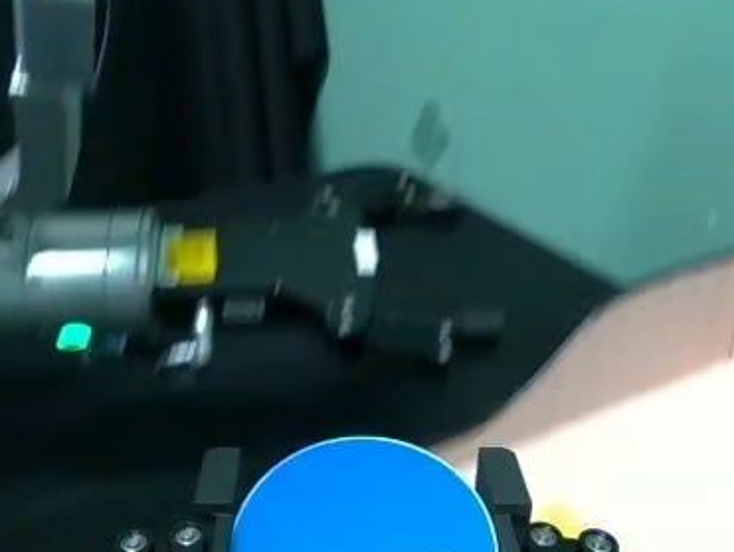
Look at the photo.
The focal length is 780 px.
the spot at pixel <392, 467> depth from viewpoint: 15.3 cm
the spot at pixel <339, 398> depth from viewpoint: 48.2 cm
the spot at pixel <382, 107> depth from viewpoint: 87.3 cm
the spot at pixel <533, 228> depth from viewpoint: 69.8 cm
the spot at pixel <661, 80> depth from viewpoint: 53.2 cm
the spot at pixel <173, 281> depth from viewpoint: 32.8 cm
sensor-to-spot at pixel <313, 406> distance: 47.4 cm
